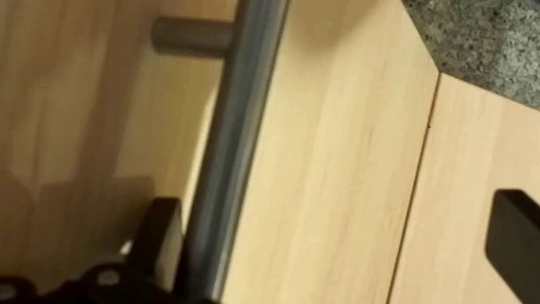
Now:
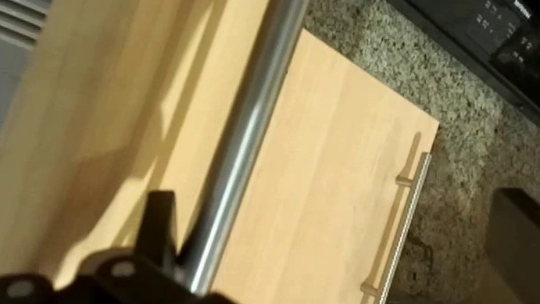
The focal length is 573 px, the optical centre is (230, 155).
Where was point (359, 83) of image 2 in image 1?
[517, 119]
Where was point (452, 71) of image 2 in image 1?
out of view
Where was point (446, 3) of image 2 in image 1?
out of view
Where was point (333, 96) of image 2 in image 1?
[488, 143]
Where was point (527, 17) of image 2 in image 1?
out of view
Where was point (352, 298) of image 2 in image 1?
out of view
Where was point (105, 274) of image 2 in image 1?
on the gripper
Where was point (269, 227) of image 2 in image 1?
out of view
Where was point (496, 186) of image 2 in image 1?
out of view
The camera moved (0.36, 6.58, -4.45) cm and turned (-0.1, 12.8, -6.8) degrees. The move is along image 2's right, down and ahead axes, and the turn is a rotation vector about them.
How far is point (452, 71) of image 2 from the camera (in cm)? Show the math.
In image 1: out of view, so can't triangulate
Depth by eye ≈ 111.7 cm
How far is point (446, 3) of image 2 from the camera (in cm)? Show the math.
In image 1: out of view, so can't triangulate
Depth by eye ≈ 97.3 cm
